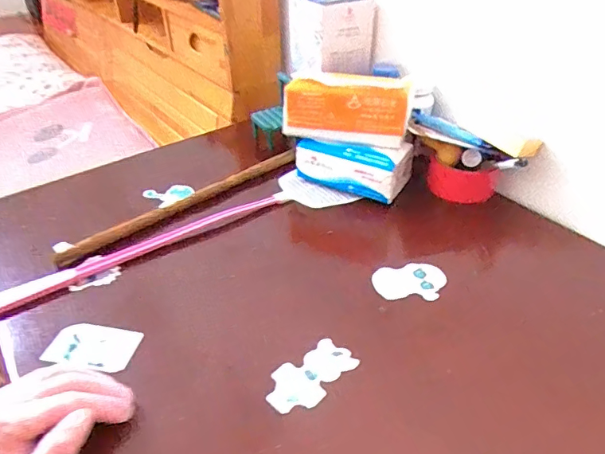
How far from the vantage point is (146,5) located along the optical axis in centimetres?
117.2

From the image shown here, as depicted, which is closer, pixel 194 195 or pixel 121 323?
pixel 121 323

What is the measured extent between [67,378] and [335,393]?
0.724 ft

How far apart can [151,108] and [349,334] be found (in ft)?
3.288

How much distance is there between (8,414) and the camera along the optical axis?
13.27 inches

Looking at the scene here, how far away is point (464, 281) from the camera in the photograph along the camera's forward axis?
502mm

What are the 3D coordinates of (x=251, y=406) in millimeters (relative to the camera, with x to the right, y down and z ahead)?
(-43, 153, 393)

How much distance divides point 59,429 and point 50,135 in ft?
3.695

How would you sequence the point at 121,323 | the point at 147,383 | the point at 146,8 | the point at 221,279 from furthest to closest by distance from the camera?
1. the point at 146,8
2. the point at 221,279
3. the point at 121,323
4. the point at 147,383

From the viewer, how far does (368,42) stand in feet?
2.393

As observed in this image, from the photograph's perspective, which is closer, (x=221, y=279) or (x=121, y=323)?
(x=121, y=323)

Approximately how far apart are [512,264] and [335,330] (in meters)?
0.225

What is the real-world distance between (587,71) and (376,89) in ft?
1.750

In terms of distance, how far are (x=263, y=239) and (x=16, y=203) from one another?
1.167 feet

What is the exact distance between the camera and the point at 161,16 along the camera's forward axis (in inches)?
45.34

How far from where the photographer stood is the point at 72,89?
4.857 ft

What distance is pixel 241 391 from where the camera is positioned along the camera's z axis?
1.326 ft

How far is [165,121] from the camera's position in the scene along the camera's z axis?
126.6 centimetres

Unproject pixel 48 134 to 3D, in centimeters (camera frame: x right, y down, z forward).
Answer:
(-69.0, -25.2, 125.3)

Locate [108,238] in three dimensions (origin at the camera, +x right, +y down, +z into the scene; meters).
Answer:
(-0.233, 0.014, 0.556)

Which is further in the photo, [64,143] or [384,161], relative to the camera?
[64,143]

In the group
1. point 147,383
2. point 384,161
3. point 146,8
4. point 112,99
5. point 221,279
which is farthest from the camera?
point 112,99

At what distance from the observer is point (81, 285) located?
1.676ft
